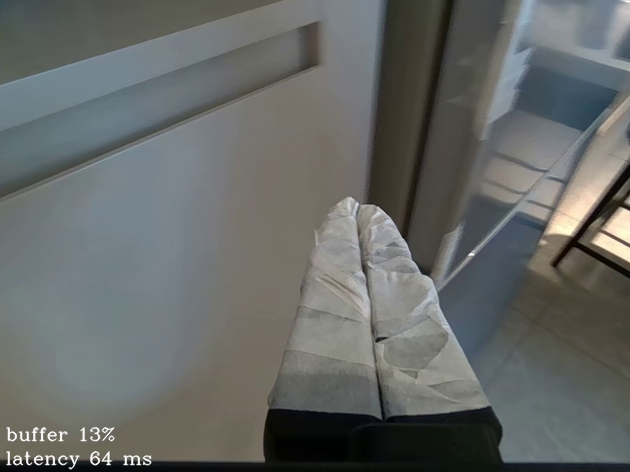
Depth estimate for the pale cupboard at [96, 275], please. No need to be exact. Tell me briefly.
Close to 252 mm.
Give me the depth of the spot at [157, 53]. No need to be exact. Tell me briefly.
Close to 214 mm.
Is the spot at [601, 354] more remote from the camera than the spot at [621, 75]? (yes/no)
yes
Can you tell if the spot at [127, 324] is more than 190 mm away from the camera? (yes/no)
yes
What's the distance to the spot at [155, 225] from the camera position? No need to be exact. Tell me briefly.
Maybe 265 mm.
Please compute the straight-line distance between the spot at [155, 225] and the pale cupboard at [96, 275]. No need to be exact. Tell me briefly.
Looks like 44 mm.
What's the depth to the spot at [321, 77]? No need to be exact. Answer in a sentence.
It's roughly 303 mm from the lens.
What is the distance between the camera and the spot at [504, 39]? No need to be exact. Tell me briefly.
Approximately 301 mm.
